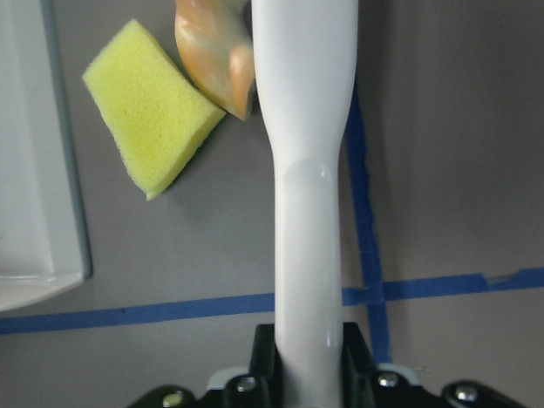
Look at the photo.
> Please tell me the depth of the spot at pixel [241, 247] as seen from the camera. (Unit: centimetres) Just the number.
21.6
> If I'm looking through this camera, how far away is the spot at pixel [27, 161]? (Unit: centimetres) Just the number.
22.4
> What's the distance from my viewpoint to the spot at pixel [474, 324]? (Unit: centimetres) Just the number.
20.4
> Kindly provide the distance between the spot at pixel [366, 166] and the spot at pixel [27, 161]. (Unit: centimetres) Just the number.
18.4
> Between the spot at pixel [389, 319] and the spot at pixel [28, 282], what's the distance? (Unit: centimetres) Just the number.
19.8
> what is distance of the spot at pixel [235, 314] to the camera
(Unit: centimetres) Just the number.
22.0
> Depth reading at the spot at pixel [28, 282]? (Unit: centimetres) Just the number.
22.6
